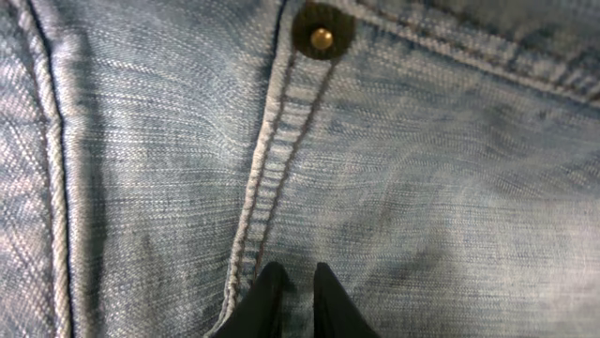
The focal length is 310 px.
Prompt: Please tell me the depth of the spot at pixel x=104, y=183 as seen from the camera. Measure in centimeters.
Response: 10.5 centimeters

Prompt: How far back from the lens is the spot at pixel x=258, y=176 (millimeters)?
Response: 111 millimeters

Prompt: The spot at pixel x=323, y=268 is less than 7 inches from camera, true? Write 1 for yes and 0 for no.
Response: 1

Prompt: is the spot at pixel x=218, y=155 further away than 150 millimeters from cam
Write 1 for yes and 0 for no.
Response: 0

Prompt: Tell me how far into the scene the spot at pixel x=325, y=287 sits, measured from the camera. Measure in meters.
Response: 0.075 meters

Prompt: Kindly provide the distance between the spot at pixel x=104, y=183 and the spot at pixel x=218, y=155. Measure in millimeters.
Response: 40 millimeters

